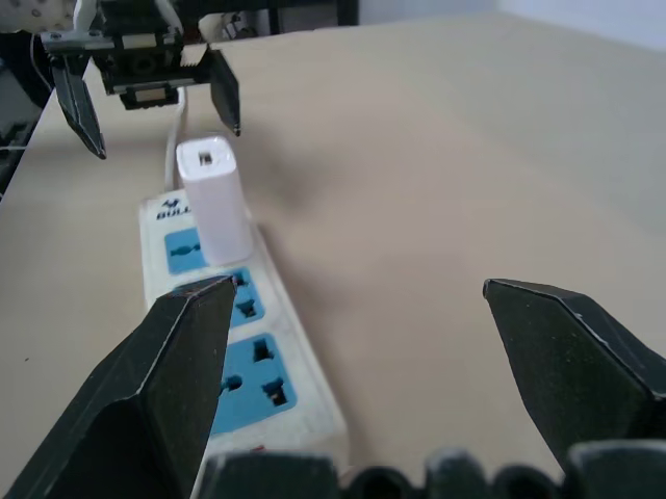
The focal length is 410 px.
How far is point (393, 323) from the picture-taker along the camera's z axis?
0.637 feet

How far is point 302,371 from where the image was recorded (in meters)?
0.16

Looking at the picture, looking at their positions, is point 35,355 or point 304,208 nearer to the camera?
point 35,355

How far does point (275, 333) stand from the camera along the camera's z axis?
17.3 cm

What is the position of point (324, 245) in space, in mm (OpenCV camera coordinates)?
(-2, -2, 239)

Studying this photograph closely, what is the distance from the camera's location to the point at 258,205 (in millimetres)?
275

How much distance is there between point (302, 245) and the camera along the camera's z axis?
24.0 centimetres

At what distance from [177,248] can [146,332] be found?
15.0 centimetres

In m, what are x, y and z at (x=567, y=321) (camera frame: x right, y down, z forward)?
(0.042, 0.013, 0.072)

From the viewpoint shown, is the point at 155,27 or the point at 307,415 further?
the point at 155,27

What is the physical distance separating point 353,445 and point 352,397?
0.063 feet

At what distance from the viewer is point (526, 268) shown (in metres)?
0.22

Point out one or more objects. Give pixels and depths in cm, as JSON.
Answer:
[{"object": "charger", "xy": [212, 203], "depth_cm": 17.9}]

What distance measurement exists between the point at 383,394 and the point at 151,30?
246mm

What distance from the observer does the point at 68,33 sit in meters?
0.24

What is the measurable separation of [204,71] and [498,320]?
256 millimetres

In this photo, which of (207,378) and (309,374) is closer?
(207,378)

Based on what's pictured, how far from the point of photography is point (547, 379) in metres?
0.08
